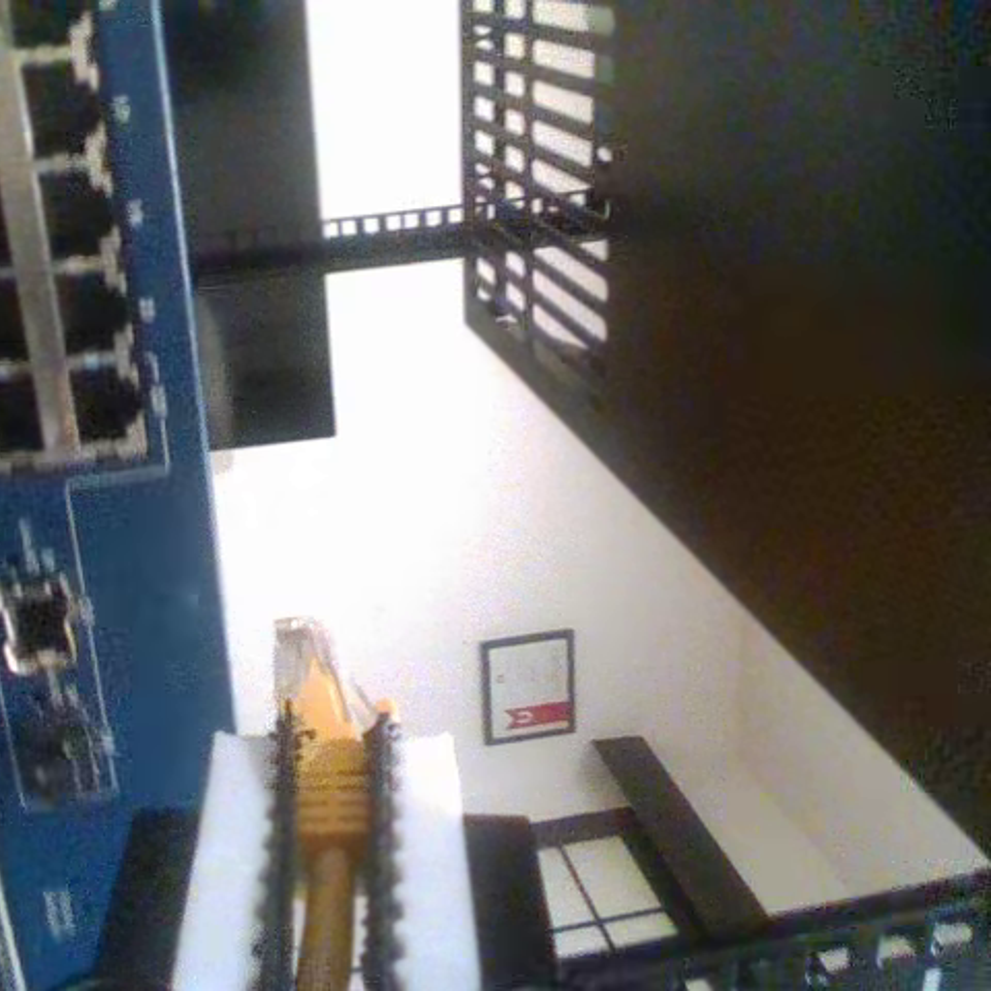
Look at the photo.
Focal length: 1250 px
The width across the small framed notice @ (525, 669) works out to 29.3 cm.
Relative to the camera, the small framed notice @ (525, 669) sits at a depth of 398.5 cm.
